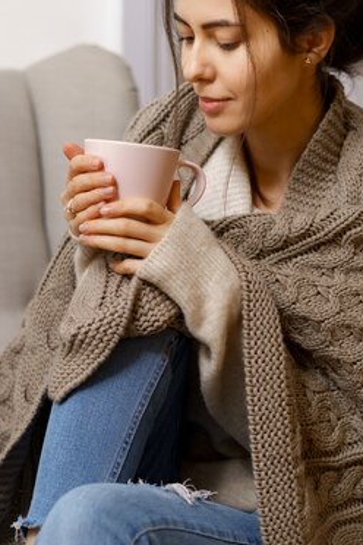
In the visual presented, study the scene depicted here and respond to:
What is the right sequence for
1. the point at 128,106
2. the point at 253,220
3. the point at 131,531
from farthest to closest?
the point at 128,106
the point at 253,220
the point at 131,531

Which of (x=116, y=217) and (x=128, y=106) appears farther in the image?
(x=128, y=106)

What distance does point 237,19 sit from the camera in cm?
126

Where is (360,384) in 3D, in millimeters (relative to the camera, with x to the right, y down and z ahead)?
(186, 116, 1243)

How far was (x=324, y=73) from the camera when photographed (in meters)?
1.41

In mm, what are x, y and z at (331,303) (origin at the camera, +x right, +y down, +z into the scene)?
(155, 33, 1237)

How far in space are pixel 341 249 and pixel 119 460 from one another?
33 cm

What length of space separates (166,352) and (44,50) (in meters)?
0.92

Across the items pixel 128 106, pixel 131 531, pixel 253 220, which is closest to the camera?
pixel 131 531

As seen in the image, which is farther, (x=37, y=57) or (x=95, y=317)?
(x=37, y=57)

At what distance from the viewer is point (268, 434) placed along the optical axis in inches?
46.0

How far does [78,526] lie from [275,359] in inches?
10.5

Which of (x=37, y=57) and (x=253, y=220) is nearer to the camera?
(x=253, y=220)

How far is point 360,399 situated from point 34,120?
75cm

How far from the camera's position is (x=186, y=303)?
3.78 ft

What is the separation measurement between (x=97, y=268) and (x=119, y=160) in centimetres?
13

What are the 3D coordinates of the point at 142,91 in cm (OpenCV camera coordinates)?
(-7, -31, 204)

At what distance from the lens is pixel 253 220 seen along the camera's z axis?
130 centimetres

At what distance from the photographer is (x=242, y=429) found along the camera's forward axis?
125 cm

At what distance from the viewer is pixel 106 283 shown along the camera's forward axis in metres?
1.20

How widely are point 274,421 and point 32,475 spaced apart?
1.13 feet

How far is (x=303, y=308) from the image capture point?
1.23 meters

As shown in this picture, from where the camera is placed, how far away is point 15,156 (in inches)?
68.1
